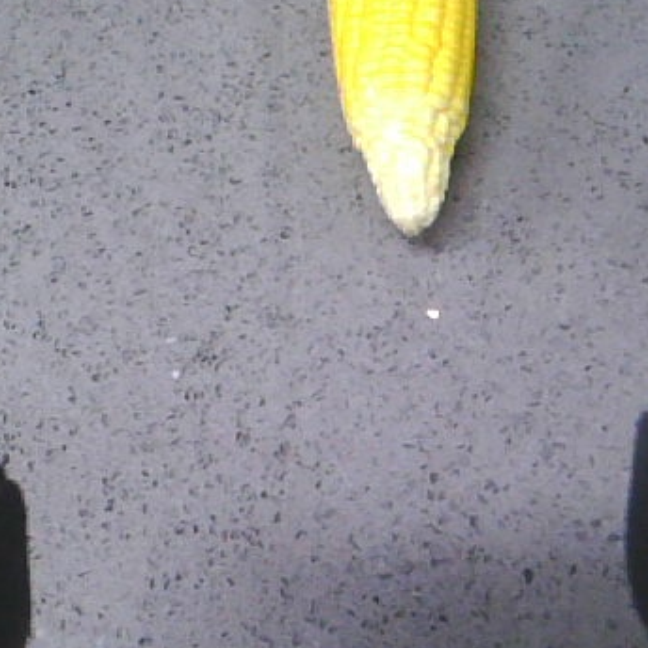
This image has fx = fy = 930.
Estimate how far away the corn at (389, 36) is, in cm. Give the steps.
True size ~ 4.5 cm
Edges: (330, 36), (475, 36)
Apparent size = 475 - 330 = 145 px
Depth = focal length * true size / apparent size = 930 * 4.5 / 145 = 28.9 cm
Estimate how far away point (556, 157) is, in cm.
30.1
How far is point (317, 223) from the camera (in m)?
0.289
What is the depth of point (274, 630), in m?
0.231
